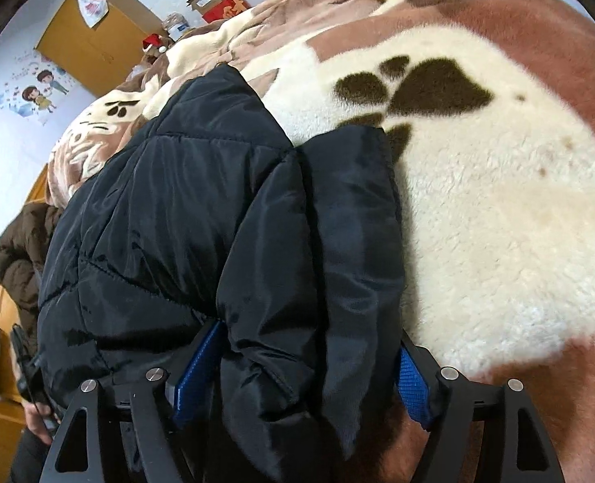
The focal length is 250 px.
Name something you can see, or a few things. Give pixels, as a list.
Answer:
- red box [225, 6]
- brown coat [21, 253]

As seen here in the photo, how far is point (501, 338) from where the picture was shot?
0.073 metres

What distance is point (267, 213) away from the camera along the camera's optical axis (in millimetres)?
101

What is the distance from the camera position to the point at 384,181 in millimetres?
105

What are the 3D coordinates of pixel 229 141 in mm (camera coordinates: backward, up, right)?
(-119, 52, -35)

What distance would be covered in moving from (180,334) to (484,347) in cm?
14.7

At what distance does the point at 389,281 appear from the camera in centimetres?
9.1

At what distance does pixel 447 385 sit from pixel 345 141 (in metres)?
0.109

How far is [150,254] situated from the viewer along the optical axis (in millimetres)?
120

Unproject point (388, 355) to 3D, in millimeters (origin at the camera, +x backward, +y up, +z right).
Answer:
(-83, -43, 34)

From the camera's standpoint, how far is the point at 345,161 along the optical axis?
4.27 inches

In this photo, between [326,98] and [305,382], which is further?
[326,98]

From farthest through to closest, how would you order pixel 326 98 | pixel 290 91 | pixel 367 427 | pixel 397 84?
1. pixel 290 91
2. pixel 326 98
3. pixel 397 84
4. pixel 367 427

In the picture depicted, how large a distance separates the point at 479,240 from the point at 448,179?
3.5cm

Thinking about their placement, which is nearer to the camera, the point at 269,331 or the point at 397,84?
the point at 269,331

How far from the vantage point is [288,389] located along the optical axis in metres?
0.077

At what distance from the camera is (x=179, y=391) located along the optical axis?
0.205ft

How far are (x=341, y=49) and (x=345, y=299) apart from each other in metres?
0.244
